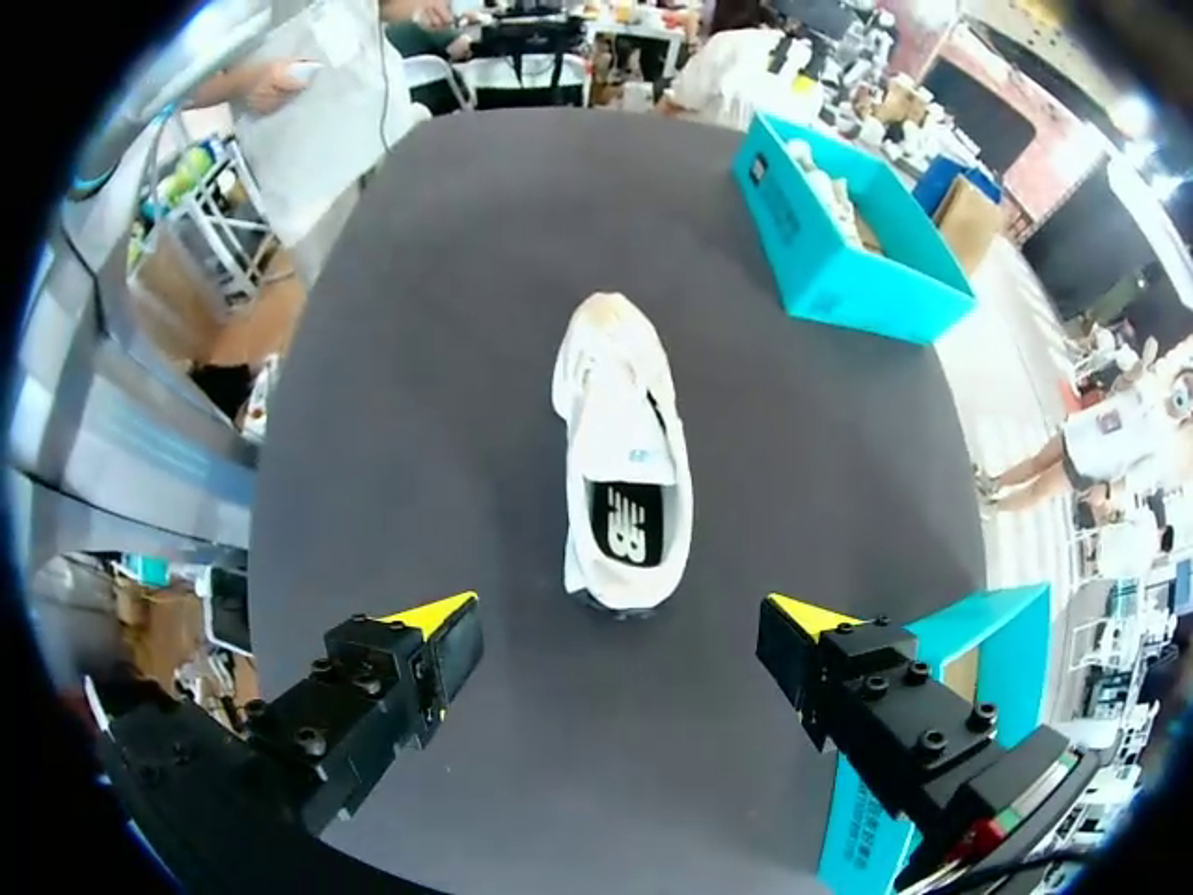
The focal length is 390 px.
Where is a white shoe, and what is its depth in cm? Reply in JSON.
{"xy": [625, 468], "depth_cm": 26.5}
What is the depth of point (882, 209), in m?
0.52
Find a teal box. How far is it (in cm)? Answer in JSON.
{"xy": [849, 252], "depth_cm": 32.8}
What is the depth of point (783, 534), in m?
0.36
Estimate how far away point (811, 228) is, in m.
0.37
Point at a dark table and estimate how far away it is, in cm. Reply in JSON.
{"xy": [420, 373], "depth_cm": 36.3}
